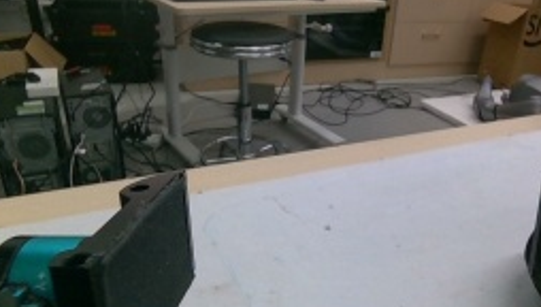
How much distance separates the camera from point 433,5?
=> 9.6 ft
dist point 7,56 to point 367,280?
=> 7.3 ft
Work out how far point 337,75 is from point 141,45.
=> 3.8 ft
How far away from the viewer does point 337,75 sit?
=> 9.6 ft
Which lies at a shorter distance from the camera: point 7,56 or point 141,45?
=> point 7,56
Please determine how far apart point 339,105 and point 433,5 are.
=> 3.3 ft
